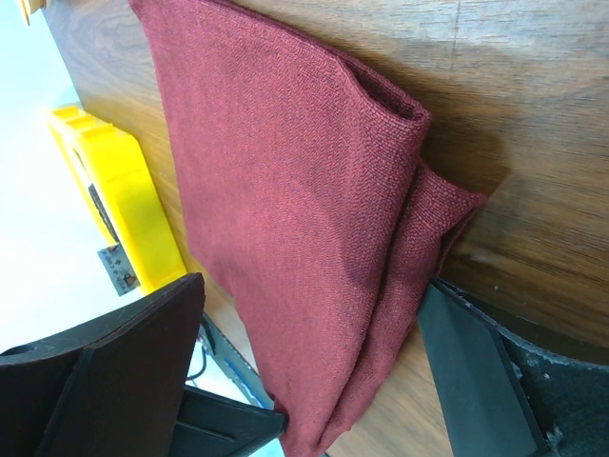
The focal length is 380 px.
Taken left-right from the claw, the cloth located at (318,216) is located 4mm right.
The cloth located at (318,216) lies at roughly 173mm from the camera.
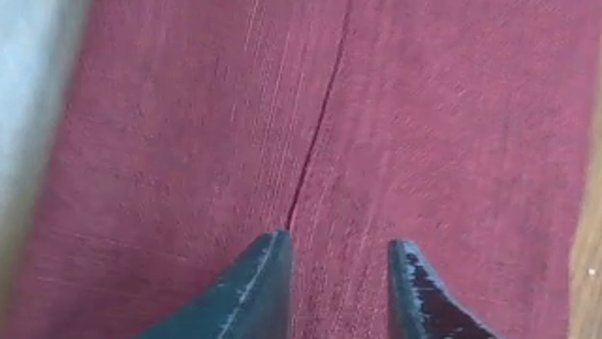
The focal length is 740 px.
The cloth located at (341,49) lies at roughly 209mm from the camera.
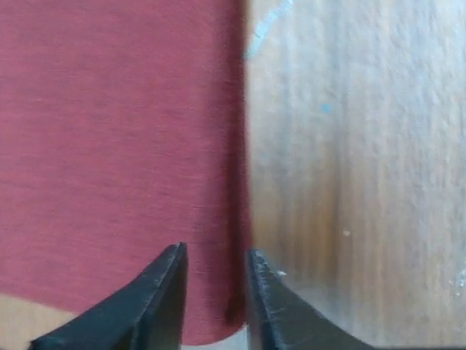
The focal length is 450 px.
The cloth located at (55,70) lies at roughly 192mm from the camera.
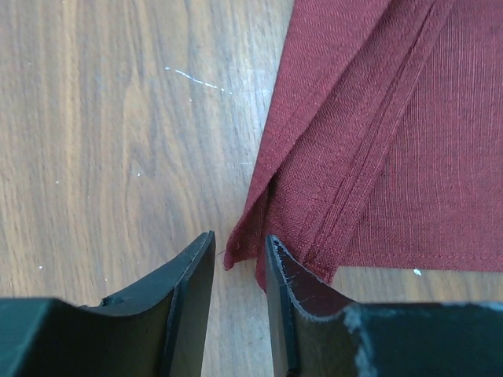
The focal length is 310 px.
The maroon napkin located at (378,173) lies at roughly 148mm from the camera.
